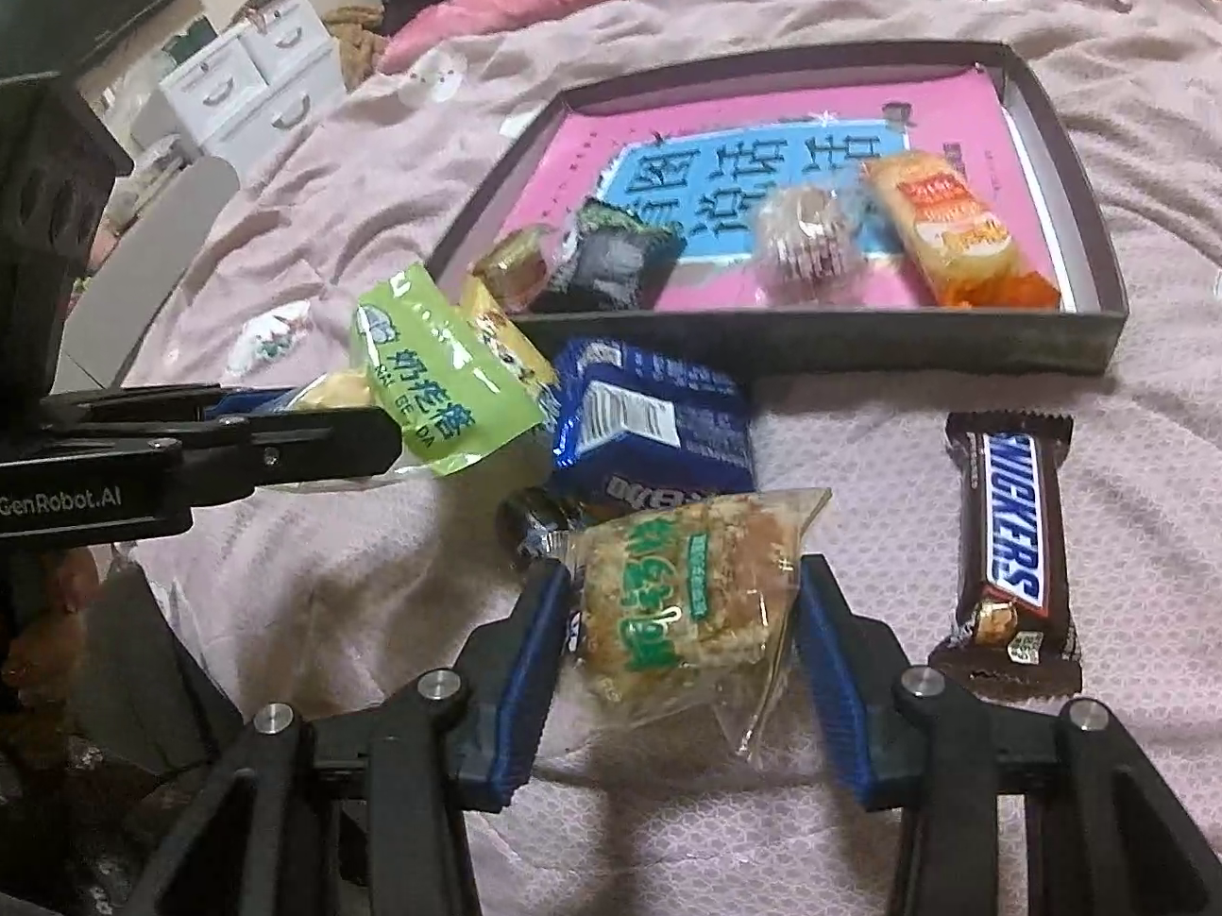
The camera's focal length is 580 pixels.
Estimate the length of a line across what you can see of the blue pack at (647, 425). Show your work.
Real size: about 5.9 cm
Endpoints: (557, 423), (748, 429)
Size in the image = sqrt((748 - 557)^2 + (429 - 423)^2) = 191 px
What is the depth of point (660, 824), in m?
0.13
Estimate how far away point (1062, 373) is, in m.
0.16
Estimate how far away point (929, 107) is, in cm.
26.8
